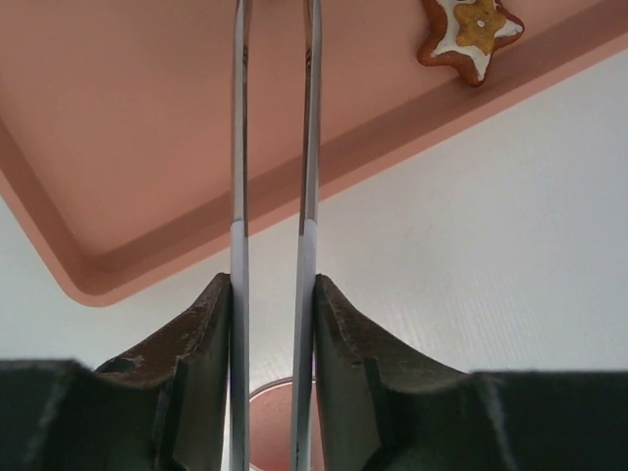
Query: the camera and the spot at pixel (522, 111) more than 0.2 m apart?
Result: yes
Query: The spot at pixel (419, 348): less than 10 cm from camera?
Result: no
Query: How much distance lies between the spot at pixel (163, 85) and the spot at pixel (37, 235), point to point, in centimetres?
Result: 9.8 cm
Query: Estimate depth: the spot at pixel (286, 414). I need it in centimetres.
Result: 28.2 cm
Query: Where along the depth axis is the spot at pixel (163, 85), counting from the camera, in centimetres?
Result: 20.8 cm
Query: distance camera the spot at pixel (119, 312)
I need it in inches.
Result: 9.9 in
